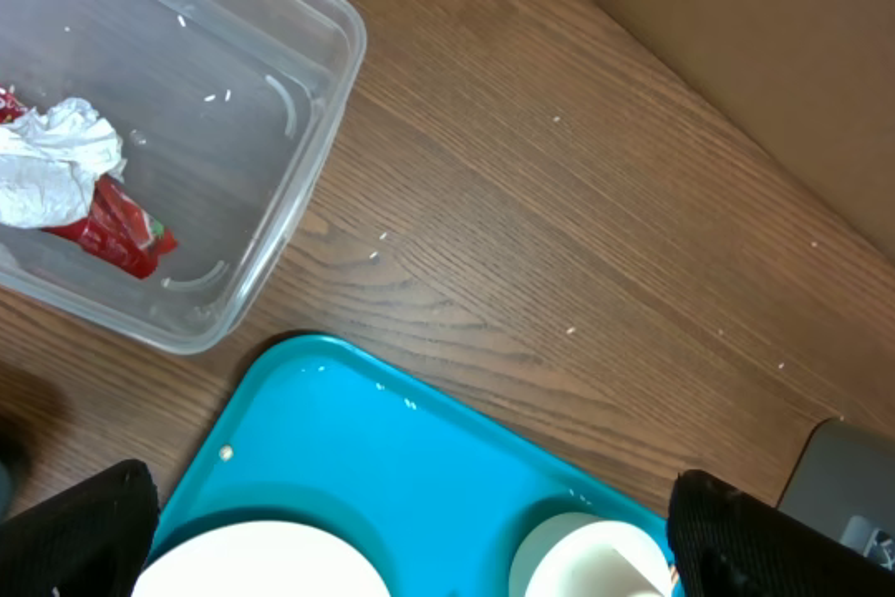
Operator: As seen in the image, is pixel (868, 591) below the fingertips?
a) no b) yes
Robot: b
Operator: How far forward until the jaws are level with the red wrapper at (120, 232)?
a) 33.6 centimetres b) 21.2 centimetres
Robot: b
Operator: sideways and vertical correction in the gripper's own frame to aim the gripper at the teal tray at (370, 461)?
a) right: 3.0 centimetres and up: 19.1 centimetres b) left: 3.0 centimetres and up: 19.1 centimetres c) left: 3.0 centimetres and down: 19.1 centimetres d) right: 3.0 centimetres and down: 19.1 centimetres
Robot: c
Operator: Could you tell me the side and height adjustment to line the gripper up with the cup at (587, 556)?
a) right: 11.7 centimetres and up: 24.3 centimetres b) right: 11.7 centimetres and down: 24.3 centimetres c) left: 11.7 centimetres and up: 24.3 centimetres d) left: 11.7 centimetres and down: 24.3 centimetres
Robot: b
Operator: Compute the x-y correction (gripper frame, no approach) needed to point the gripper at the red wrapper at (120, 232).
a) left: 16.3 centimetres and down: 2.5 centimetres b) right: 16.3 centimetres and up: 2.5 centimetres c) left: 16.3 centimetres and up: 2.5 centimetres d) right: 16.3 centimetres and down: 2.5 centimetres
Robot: a
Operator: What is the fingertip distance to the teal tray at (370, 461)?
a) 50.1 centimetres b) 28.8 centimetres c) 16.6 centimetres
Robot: b
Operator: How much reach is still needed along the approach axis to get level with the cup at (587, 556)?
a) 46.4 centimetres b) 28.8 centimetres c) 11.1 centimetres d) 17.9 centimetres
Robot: d
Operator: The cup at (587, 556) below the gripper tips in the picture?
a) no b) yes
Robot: b
